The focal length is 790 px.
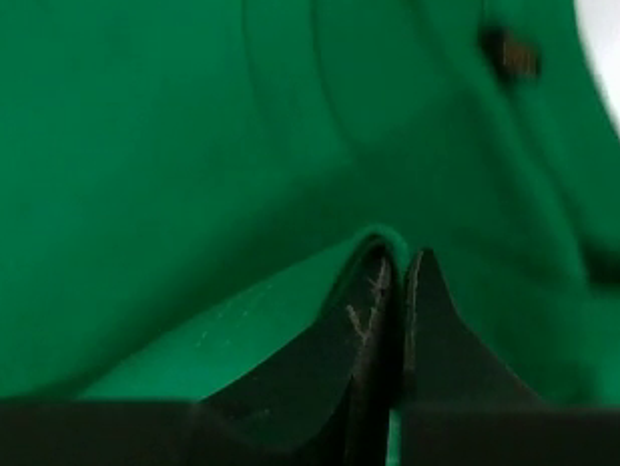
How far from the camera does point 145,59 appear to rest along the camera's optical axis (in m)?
0.220

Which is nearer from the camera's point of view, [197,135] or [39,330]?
[197,135]

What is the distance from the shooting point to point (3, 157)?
0.232m

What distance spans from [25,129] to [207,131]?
0.160 ft

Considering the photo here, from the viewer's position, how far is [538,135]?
0.728 ft

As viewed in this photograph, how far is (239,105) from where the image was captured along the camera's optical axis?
22.7 centimetres

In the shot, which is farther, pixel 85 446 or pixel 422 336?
pixel 422 336

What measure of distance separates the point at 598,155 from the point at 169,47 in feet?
0.423

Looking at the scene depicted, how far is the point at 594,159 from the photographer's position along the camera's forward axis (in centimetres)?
23.0

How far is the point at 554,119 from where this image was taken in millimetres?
220

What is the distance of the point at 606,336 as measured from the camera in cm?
25.8

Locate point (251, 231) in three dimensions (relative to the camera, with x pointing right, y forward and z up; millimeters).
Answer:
(-17, 243, 1)

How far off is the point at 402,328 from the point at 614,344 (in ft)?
0.587

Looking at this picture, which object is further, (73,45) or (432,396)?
(73,45)

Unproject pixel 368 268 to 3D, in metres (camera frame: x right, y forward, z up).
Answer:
(0.010, 0.135, -0.006)

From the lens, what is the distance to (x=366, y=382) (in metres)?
0.089

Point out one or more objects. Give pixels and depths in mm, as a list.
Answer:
- collar (478, 69): 213 mm

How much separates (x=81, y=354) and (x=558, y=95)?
16.5 centimetres
